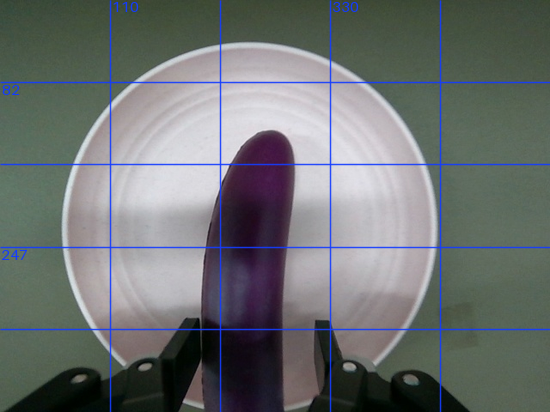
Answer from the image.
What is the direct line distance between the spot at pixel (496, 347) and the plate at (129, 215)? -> Around 239 mm
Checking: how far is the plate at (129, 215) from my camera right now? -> Around 191 mm
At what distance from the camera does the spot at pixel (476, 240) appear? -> Around 206 mm
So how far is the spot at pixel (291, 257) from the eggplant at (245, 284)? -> Around 60 mm
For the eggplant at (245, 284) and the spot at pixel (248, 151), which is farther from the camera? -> The spot at pixel (248, 151)
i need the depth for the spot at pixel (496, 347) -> Around 208 mm
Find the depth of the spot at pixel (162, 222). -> Around 195 mm
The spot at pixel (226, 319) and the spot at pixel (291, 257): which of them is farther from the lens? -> The spot at pixel (291, 257)
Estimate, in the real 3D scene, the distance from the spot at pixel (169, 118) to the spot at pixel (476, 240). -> Around 198 mm
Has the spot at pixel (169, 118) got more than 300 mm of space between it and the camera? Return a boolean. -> False
